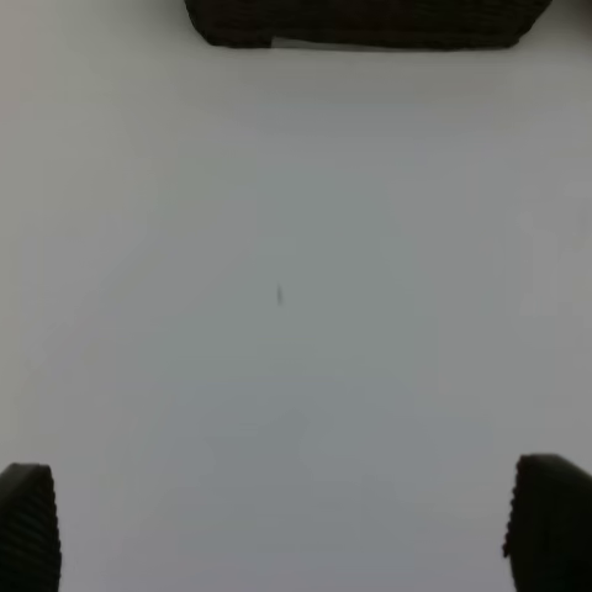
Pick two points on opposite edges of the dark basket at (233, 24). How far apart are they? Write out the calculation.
Real size ≈ 23.0 cm
Opposite edges: (194, 25), (532, 25)
Size in pixels = 532 - 194 = 338 px
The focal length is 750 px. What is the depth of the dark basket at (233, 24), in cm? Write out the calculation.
Distance = focal length · real size / size in pixels = 750 · 23.0 / 338 = 51.0 cm
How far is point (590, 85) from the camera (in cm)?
53.1
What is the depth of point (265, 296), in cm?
41.4
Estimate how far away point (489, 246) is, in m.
0.448
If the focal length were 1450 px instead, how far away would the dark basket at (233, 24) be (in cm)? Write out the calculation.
Distance = focal length · real size / size in pixels = 1450 · 23.0 / 338 = 98.7 cm
